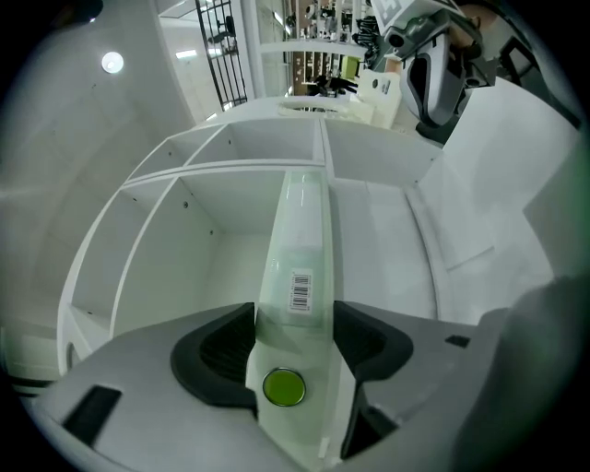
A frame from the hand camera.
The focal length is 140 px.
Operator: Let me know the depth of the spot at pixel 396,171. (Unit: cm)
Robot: about 49.2 centimeters
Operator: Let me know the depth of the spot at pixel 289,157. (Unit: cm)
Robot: about 48.2 centimeters
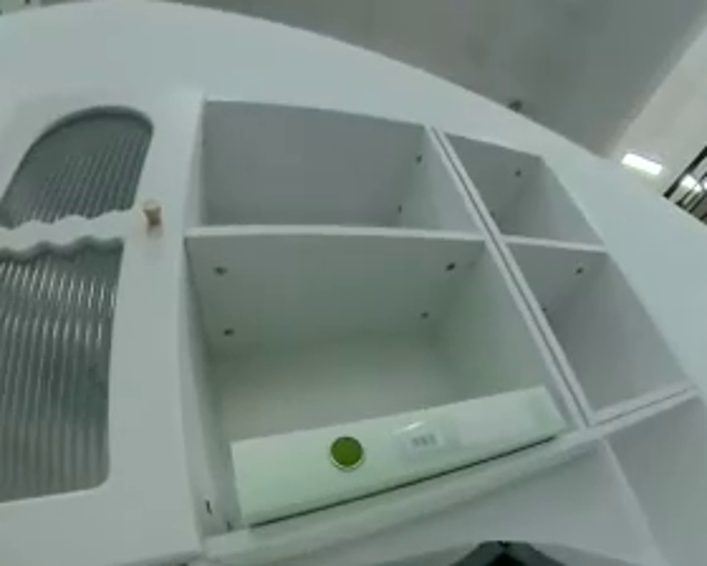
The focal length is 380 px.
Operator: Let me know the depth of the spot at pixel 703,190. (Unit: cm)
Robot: about 315.1 centimeters
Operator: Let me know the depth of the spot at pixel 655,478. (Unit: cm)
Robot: about 48.6 centimeters
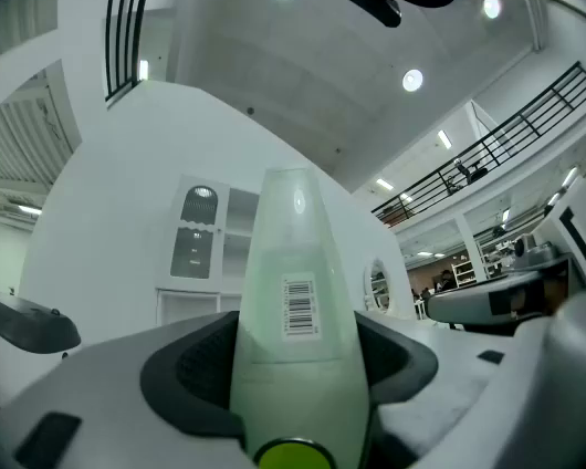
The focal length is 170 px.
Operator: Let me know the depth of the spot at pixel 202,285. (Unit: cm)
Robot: about 70.1 centimeters
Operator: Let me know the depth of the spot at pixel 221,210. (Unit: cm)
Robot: about 88.9 centimeters
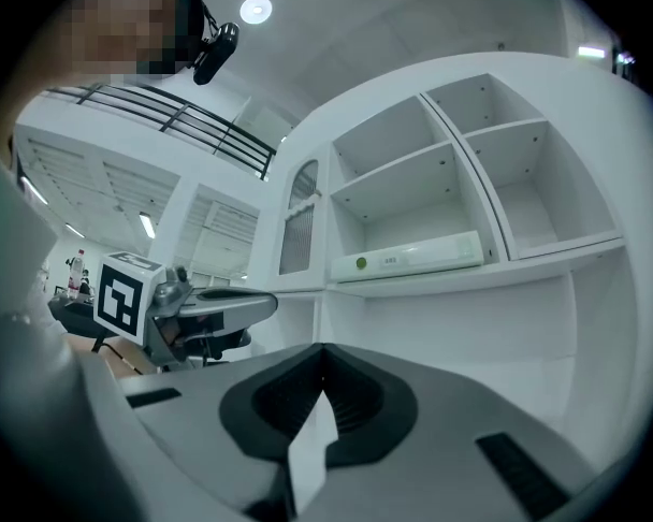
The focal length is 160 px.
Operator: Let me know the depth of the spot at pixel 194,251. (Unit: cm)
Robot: about 344.5 centimeters
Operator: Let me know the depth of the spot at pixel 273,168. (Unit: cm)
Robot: about 199.6 centimeters
